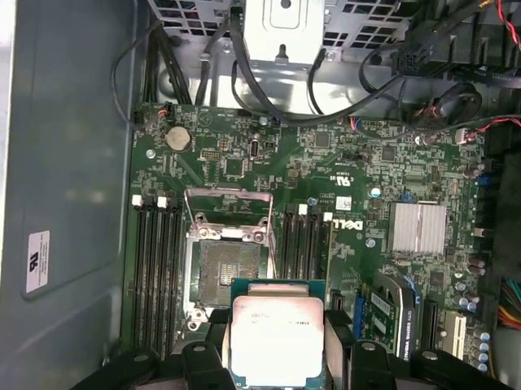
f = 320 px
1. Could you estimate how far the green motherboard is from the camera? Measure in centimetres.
Around 28.0 cm
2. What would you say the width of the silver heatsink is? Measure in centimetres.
Around 4.5 cm
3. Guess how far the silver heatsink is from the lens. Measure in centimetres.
Around 27.1 cm
